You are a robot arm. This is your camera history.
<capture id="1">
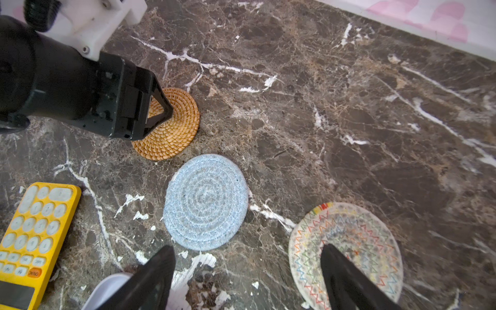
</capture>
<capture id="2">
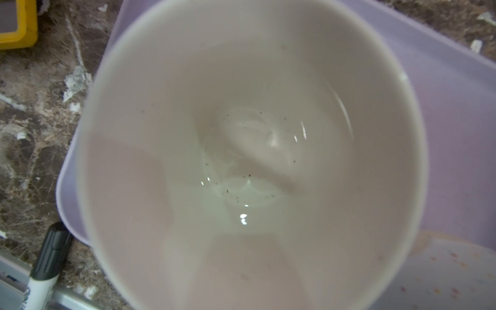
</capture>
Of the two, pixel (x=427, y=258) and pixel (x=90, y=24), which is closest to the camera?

pixel (x=427, y=258)

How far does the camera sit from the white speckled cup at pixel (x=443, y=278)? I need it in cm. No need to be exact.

8

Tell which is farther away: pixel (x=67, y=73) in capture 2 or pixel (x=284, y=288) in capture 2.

pixel (x=67, y=73) in capture 2

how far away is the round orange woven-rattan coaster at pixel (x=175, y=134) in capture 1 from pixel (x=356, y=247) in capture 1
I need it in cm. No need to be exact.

25

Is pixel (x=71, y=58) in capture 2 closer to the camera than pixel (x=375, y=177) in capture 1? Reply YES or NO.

YES

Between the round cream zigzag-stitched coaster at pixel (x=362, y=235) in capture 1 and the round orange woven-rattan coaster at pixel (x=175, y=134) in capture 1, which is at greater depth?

round orange woven-rattan coaster

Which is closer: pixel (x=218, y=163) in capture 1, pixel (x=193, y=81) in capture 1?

pixel (x=218, y=163) in capture 1

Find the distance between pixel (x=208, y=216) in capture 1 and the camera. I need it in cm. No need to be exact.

21

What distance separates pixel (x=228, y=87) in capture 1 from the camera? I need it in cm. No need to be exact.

26

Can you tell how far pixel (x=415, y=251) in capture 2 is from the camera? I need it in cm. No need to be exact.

10

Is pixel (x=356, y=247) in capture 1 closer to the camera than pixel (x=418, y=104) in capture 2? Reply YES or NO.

NO

